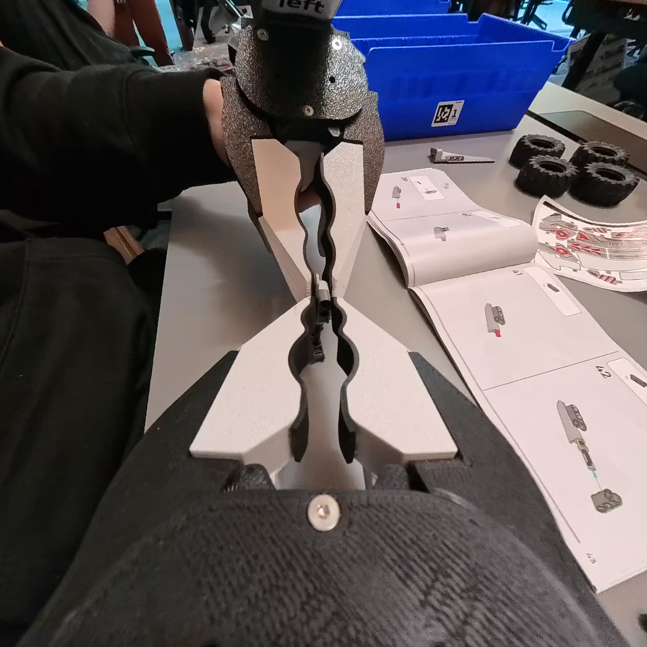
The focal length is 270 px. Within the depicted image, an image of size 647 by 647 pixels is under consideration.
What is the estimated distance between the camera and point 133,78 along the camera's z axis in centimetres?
20.2

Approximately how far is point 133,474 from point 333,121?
0.18 meters

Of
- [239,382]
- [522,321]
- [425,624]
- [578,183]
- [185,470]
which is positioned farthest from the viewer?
[578,183]

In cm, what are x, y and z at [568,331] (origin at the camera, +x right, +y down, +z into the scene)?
(18.9, 0.6, 20.9)

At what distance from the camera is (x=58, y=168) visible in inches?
8.95

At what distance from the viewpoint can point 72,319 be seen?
0.20 meters

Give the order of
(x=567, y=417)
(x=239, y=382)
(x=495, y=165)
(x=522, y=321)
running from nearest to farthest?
1. (x=239, y=382)
2. (x=567, y=417)
3. (x=522, y=321)
4. (x=495, y=165)

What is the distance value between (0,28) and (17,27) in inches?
1.34

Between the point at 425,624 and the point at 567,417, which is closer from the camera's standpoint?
the point at 425,624

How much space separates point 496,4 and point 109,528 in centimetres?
408.6

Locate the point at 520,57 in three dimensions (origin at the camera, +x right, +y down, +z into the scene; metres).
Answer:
(0.254, -0.343, 0.350)

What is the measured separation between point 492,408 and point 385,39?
0.60 metres

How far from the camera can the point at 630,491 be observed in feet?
0.49

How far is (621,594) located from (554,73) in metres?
4.78

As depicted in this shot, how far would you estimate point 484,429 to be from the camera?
2.71 inches

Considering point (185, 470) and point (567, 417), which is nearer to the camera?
point (185, 470)

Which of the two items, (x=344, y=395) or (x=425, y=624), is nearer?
(x=425, y=624)

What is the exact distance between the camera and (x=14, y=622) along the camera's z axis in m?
0.13

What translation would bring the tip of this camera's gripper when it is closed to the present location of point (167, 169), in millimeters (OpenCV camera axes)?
(-133, -118, 80)

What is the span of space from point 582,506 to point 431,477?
15.7cm

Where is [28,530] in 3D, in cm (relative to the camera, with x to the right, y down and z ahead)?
(-15.4, 10.8, 14.2)

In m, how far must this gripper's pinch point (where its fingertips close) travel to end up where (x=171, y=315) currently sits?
0.14

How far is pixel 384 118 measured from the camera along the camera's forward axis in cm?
37.8

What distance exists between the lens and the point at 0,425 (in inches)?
6.03

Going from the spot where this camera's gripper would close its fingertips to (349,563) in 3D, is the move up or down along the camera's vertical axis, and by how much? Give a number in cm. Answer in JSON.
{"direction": "down", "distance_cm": 5.3}

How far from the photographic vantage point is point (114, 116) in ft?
0.68

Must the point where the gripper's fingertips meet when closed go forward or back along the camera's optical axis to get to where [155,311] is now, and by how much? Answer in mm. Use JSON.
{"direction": "forward", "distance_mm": 89}
